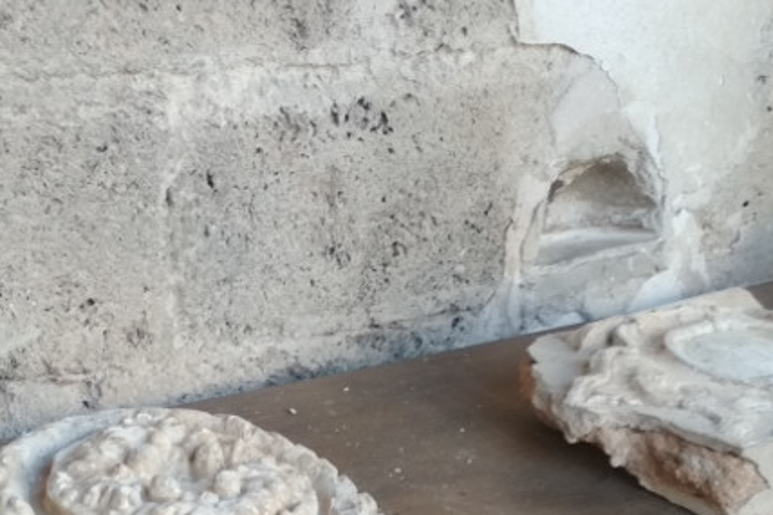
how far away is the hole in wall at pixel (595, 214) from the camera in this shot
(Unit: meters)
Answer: 2.33
